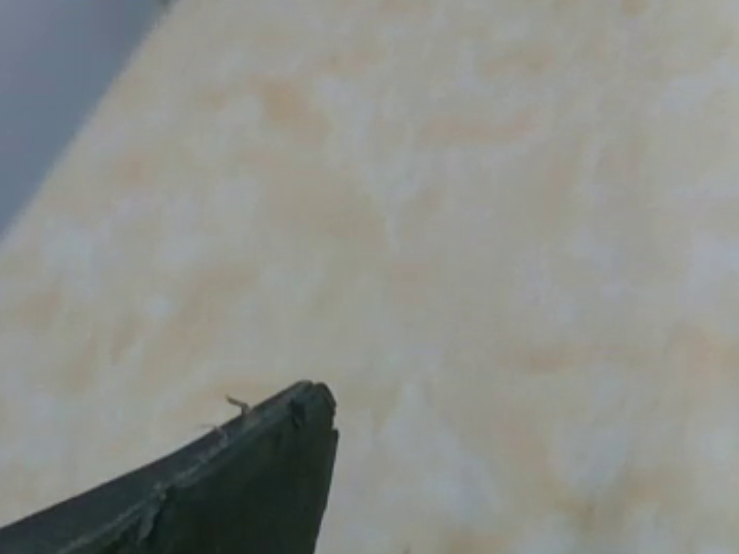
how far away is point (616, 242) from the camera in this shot About 33.4 centimeters
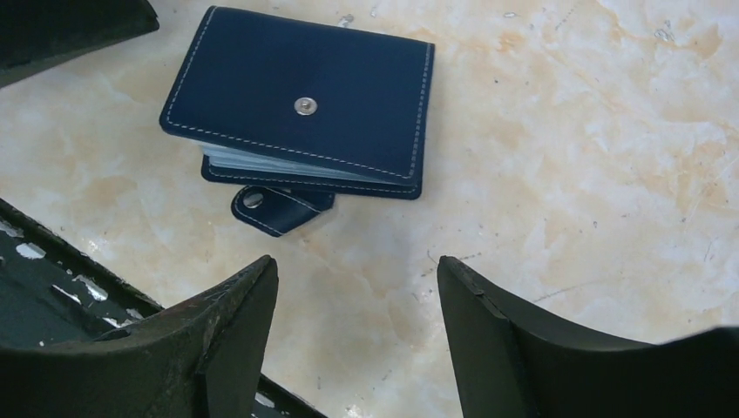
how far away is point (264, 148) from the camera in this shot About 14.9 centimeters
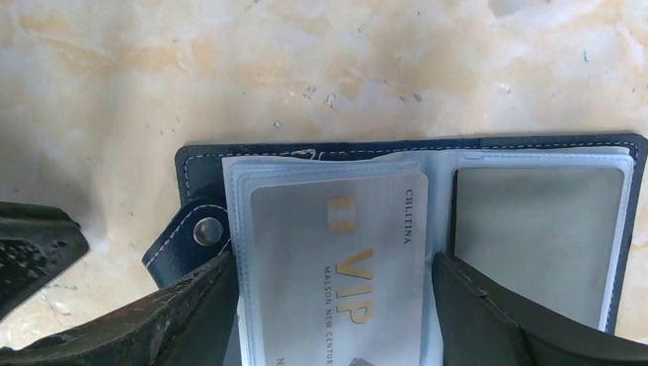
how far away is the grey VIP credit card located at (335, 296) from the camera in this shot About 14.4 centimeters
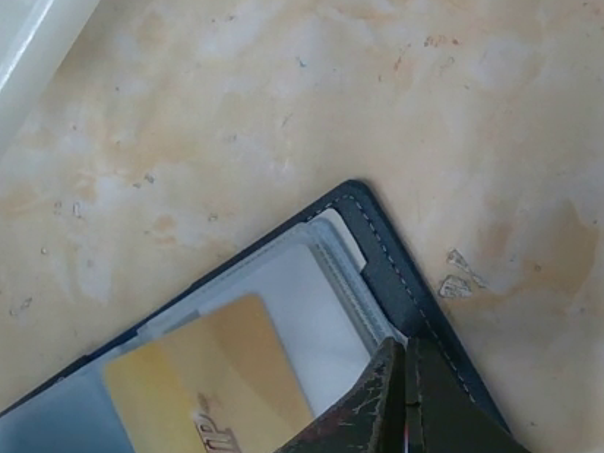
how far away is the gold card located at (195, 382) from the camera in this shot About 17.2 centimeters
